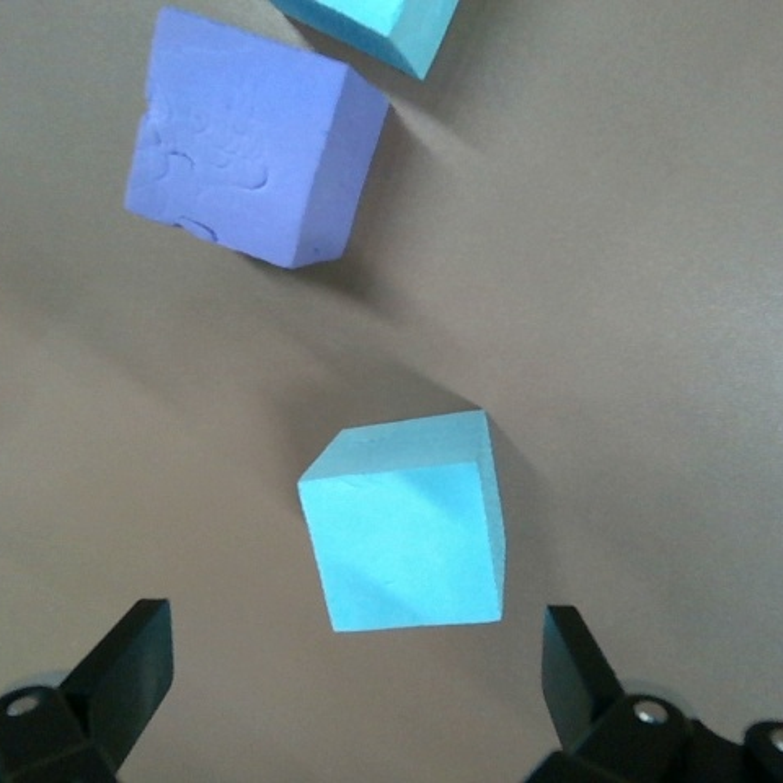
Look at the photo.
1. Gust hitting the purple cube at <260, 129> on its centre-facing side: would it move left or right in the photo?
Left
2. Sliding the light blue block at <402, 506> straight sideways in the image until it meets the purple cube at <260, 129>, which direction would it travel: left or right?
Left
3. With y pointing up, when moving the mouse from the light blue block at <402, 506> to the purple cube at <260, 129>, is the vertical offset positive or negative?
Positive
